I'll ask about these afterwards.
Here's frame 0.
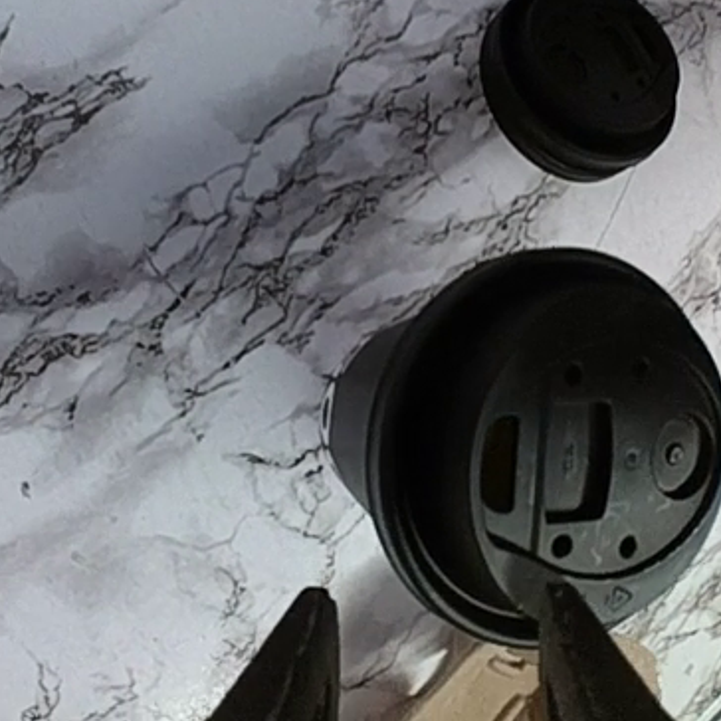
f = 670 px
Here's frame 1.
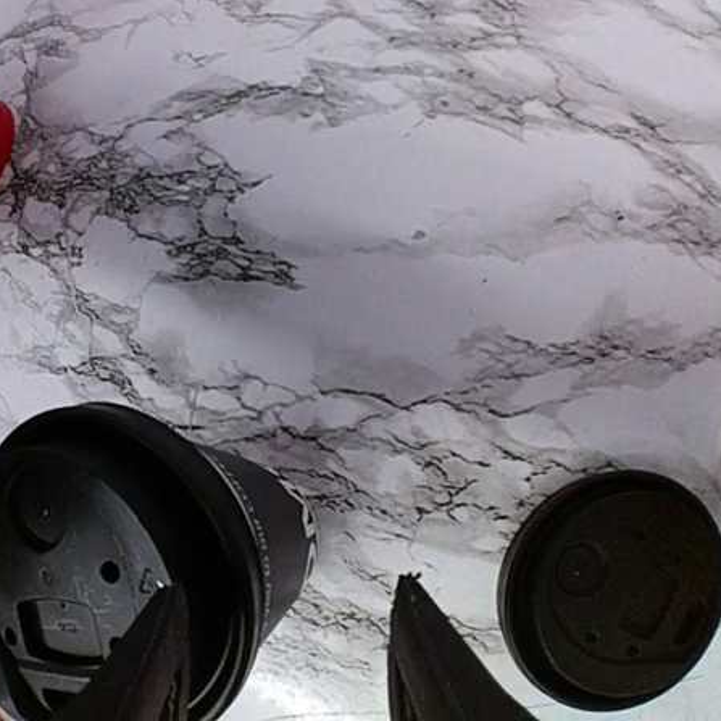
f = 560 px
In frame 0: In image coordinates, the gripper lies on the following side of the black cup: left.
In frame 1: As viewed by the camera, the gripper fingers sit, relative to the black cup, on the right.
